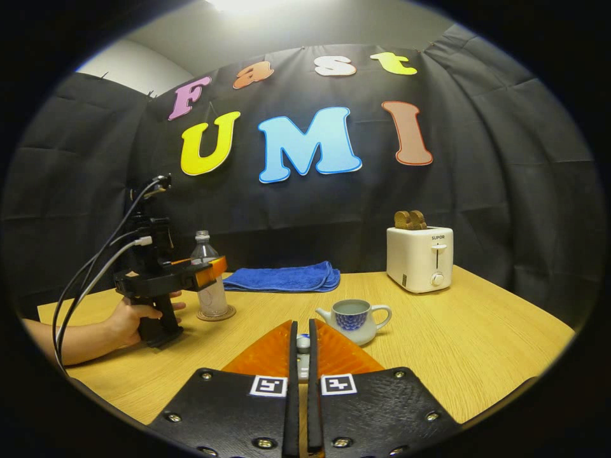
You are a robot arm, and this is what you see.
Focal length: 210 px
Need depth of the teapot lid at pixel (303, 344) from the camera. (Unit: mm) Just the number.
105
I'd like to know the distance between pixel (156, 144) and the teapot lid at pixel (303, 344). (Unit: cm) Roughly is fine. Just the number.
107
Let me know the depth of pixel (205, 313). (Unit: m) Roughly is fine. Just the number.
0.35
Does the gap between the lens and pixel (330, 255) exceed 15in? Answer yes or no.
yes
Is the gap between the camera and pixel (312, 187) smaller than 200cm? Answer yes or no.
yes
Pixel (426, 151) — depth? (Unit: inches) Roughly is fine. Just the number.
23
